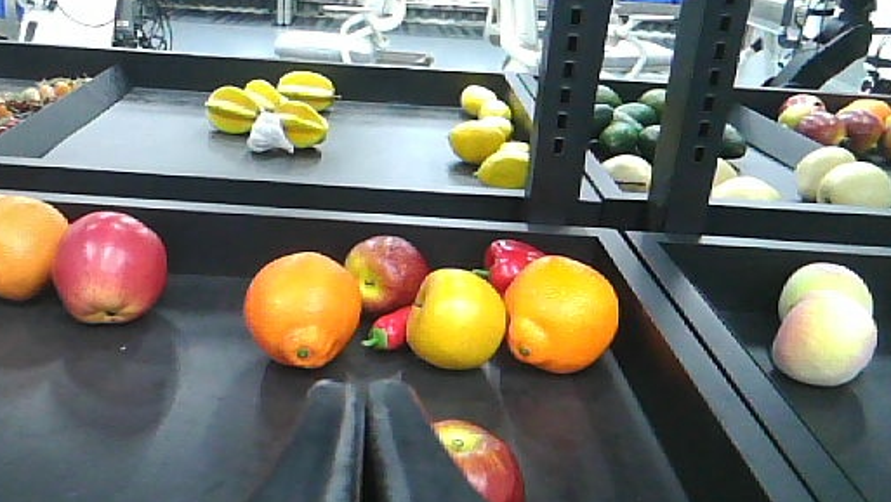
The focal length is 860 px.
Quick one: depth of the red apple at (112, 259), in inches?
The camera is 28.5 inches from the red apple at (112, 259).
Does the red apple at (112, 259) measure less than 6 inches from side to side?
Yes
